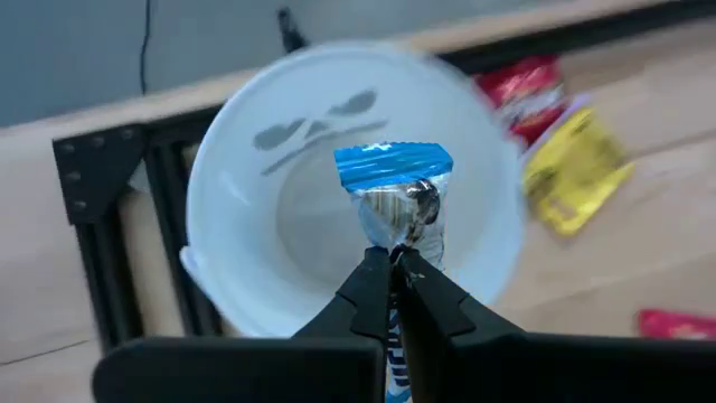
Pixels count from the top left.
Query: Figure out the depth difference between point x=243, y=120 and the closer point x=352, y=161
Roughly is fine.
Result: I'd say 5 centimetres.
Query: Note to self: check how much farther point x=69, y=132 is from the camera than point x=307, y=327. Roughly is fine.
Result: Approximately 19 centimetres.
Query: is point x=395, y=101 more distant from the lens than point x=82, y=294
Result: No
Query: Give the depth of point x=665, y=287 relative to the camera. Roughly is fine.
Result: Point x=665, y=287 sits about 28 centimetres away.
